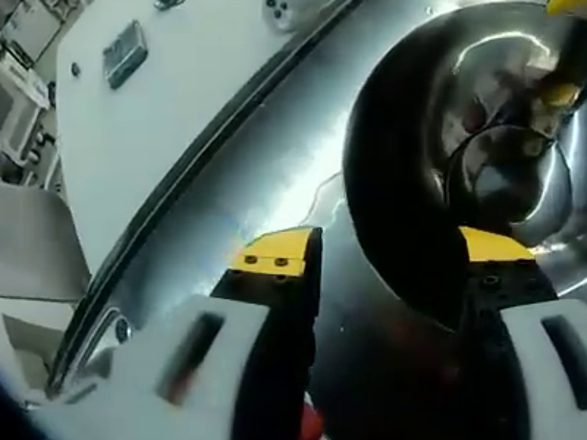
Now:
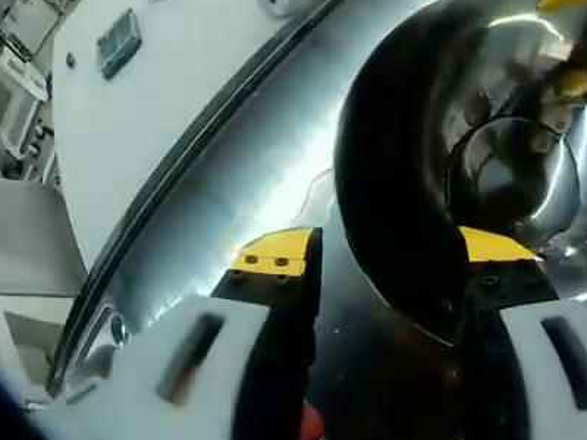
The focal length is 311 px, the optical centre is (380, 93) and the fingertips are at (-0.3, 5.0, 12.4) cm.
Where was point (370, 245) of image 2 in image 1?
[377, 245]
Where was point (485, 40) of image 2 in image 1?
[478, 53]
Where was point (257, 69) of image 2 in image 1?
[264, 82]
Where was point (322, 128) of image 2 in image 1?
[329, 137]
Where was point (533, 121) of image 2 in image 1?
[525, 128]
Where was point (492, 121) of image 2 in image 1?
[487, 129]
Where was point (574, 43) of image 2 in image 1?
[560, 55]
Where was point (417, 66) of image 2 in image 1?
[416, 77]
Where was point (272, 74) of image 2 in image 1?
[278, 86]
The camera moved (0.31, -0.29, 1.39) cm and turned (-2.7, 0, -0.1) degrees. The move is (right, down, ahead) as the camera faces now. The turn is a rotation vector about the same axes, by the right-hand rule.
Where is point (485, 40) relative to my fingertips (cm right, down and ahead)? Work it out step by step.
In image 1: (478, 53)
Lens distortion: small
With the camera's turn undone = (478, 53) rotated by (2.7, 0, 0.1) degrees = (479, 38)
Disparity in x = 479 - 485 = -6 px, too small to triangulate
Depth ≈ 17.1 cm
Right of the camera ≈ 6.0 cm
Down from the camera ≈ -3.1 cm
From the fingertips = (right, down, depth) - fingertips = (6.0, -3.1, 17.1) - (-0.3, 5.0, 12.4) = (6.3, -8.1, 4.7) cm
Between the fingers? no
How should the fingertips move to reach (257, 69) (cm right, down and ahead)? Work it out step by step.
In image 1: (264, 82)
Lens distortion: small
With the camera's turn undone = (264, 82) rotated by (2.7, 0, 0.1) degrees = (264, 67)
Disparity in x = 264 - 257 = 7 px, too small to triangulate
Depth ≈ 28.1 cm
Right of the camera ≈ -11.8 cm
Down from the camera ≈ -2.3 cm
From the fingertips = (right, down, depth) - fingertips = (-11.8, -2.3, 28.1) - (-0.3, 5.0, 12.4) = (-11.5, -7.3, 15.7) cm
Between the fingers? no
